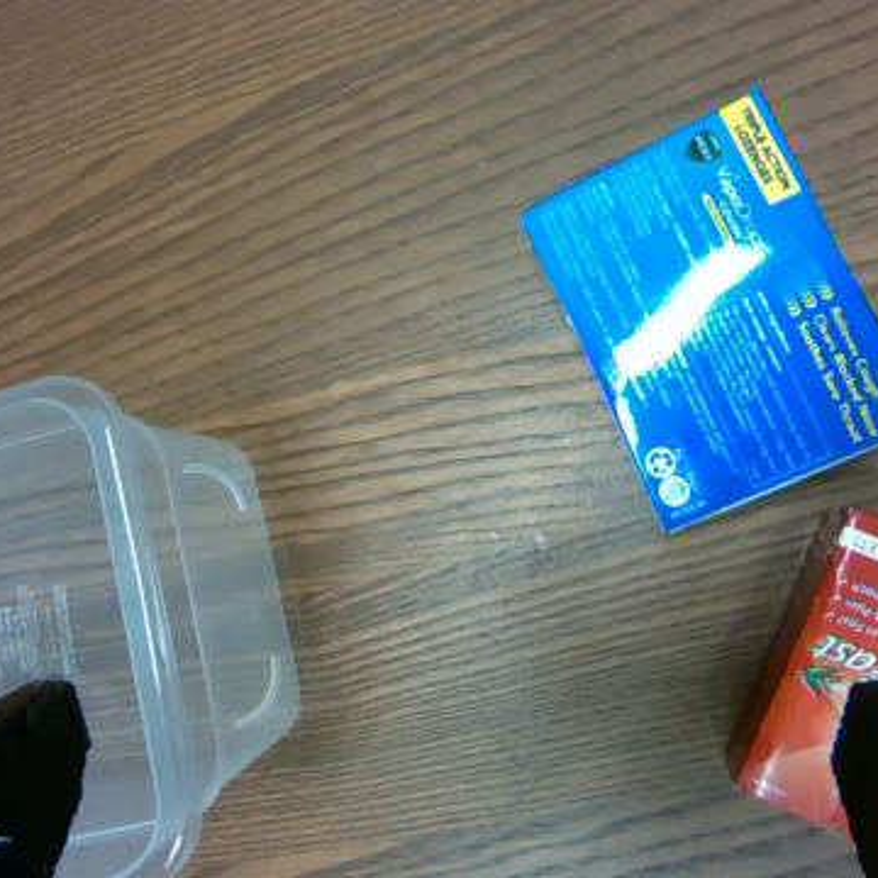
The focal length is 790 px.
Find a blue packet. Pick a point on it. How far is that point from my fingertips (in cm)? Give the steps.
Where the fingertips would meet: pixel (447, 726), depth ~ 9.5 cm
Blue packet: pixel (757, 381), depth ~ 23.3 cm
Forward = object depth - fingertip depth = 23.3 - 9.5 = 13.8 cm
Right of the fingertips ~ 9.1 cm
Down from the fingertips ~ -5.1 cm
Straight-line distance = sqrt(forward**2 + right**2 + down**2) = sqrt(13.8**2 + 9.1**2 + (-5.1)**2) = 17.3 cm
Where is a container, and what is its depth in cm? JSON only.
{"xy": [8, 545], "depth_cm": 32.3}
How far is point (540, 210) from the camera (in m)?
0.254
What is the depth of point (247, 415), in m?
0.303
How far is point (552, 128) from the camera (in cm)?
28.4
